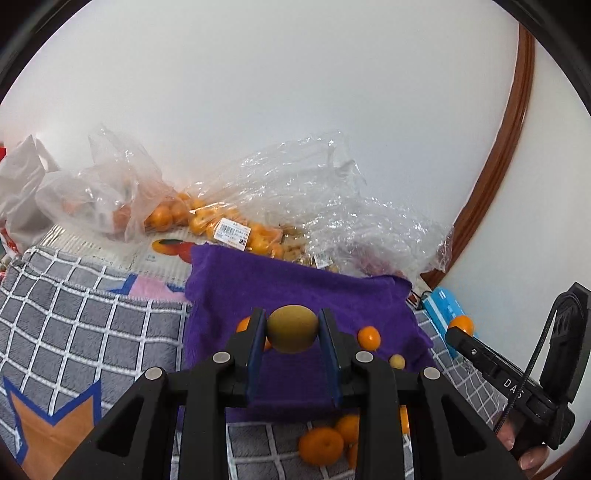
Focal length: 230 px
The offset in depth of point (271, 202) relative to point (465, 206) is -18 centimetres.
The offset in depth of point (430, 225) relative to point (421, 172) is -17 centimetres.
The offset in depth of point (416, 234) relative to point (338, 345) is 22 centimetres.
